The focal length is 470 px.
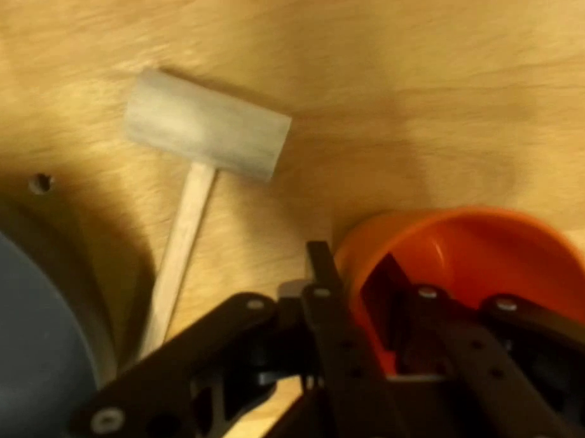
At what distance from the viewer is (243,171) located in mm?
190

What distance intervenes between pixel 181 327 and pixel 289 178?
0.094 metres

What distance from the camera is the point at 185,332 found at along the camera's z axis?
0.107m

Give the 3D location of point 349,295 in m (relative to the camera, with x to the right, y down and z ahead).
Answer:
(0.017, 0.023, 0.138)

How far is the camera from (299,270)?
0.740ft

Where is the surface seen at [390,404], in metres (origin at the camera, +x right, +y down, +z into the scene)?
(0.016, 0.031, 0.078)

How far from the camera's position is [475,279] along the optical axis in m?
0.206

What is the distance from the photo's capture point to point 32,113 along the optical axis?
20.4 cm

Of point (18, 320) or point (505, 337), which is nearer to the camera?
point (505, 337)

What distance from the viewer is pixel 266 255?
0.223 metres

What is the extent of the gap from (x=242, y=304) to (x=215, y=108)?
91 millimetres

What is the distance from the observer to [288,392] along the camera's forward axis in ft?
0.797

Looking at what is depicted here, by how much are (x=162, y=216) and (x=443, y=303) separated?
139 millimetres

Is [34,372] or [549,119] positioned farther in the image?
[34,372]

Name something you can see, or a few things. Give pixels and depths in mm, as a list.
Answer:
- orange cup [523,267]: 181 mm
- wooden mallet [206,124]: 180 mm

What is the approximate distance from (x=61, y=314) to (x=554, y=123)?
0.246 meters

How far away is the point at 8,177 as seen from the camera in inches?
8.35

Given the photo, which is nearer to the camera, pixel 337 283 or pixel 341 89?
pixel 337 283
